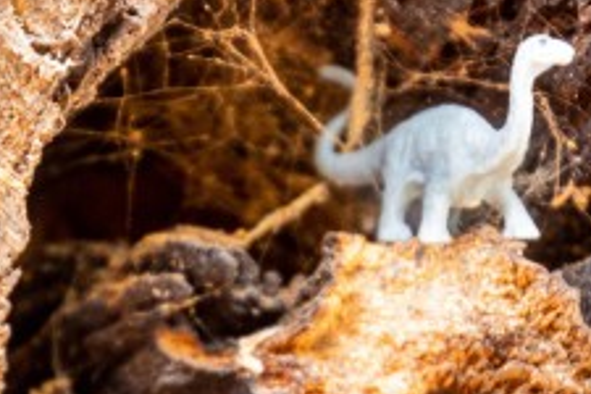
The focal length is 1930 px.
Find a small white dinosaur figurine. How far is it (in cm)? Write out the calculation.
Pixel: (445, 153)
Opposite edges: (332, 182), (571, 61)
Size in the image = √((571 - 332)² + (182 - 61)²) = 268 px
True size ≈ 3.1 cm
Depth = focal length · true size / size in the image = 1930 · 3.1 / 268 = 22.3 cm
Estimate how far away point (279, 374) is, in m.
0.202
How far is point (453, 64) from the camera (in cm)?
23.5
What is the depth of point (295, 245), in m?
0.265
